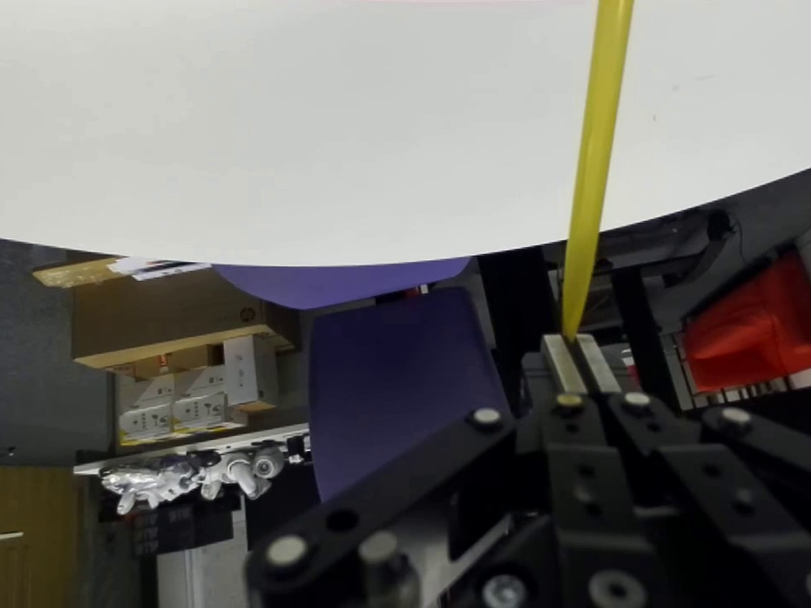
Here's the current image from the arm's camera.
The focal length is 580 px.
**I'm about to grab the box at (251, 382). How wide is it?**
Probably around 0.6ft.

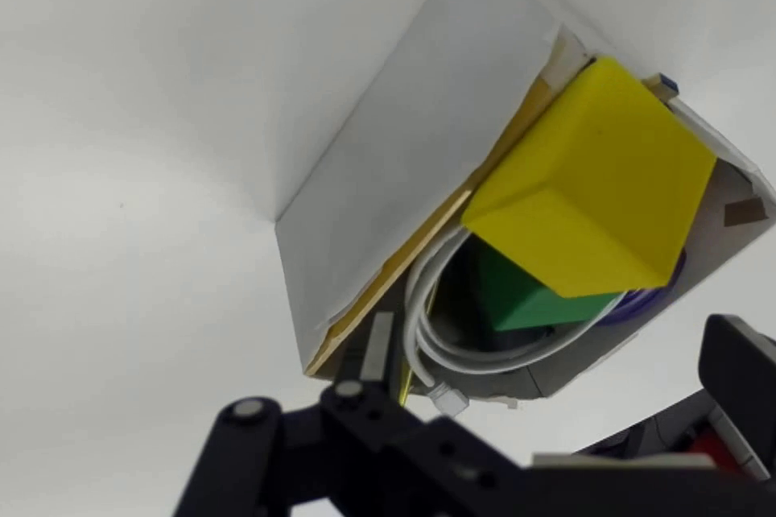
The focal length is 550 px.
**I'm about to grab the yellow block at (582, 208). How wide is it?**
Probably around 0.2ft.

